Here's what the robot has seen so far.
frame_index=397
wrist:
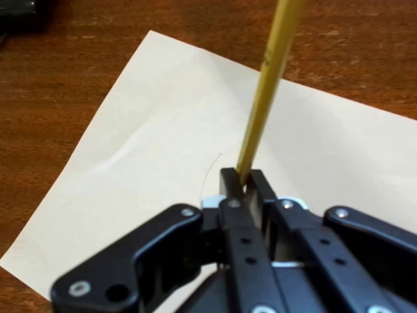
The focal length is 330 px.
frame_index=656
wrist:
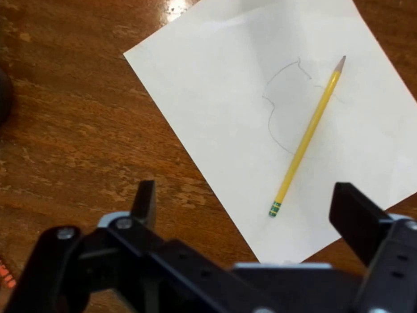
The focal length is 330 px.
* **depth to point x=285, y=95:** 34.1 cm
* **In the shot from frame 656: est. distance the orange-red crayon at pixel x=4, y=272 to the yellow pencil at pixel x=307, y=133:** 35.0 cm
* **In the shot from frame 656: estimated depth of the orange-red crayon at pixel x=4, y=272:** 33.2 cm
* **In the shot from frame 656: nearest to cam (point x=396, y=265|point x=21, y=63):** point x=396, y=265
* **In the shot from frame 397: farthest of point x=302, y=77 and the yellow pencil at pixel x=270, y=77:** point x=302, y=77
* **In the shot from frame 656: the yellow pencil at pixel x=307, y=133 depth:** 34.2 cm
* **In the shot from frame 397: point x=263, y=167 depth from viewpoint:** 23.2 cm
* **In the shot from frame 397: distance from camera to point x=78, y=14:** 31.1 cm
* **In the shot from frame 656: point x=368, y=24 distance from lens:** 34.1 cm
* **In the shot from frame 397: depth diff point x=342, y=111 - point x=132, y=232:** 13.6 cm
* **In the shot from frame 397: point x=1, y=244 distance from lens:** 22.9 cm
